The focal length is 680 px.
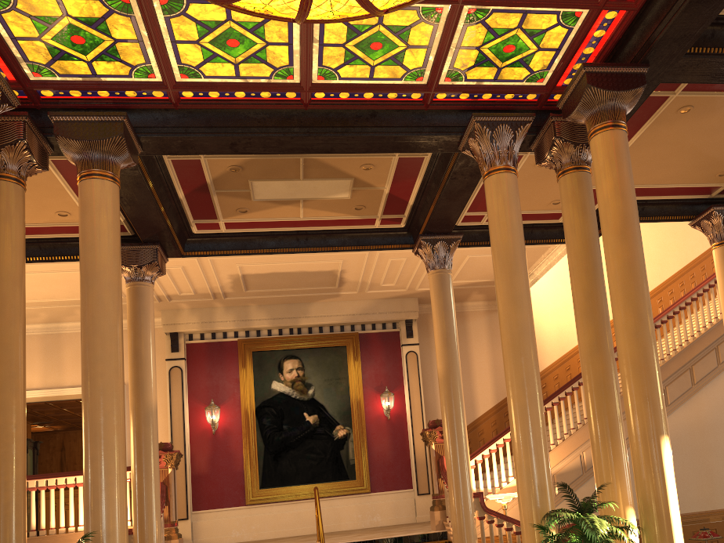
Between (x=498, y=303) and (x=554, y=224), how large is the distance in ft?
14.9

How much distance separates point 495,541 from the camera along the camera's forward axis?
33.7 ft

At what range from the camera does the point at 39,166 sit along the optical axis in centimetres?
702

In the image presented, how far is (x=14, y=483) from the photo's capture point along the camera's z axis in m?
5.88

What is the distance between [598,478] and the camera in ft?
20.9

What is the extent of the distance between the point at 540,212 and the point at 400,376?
5520 millimetres

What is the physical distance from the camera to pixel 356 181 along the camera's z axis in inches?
361

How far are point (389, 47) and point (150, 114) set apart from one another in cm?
245

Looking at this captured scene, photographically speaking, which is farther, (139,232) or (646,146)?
(139,232)

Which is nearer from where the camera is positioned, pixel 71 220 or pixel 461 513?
pixel 461 513

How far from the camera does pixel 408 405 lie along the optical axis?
47.0 ft

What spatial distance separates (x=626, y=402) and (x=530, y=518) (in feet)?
4.67

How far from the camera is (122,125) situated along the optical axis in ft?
22.4

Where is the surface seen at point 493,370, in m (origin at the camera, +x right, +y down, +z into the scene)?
(2.99, 2.20, 15.09)

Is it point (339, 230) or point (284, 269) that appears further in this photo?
point (284, 269)

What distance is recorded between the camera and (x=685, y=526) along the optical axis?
34.8 feet

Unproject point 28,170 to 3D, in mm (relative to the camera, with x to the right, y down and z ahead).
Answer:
(-3098, -896, 6927)

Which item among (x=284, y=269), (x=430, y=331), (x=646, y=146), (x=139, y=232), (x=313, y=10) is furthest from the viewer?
(x=430, y=331)

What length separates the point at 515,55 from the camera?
22.4ft

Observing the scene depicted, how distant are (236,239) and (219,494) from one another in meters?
5.85

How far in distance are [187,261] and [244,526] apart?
17.9 feet

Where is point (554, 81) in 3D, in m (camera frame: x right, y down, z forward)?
(1.93, -1.91, 7.20)

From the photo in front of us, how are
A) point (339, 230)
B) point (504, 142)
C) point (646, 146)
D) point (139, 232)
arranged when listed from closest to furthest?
point (504, 142), point (646, 146), point (139, 232), point (339, 230)
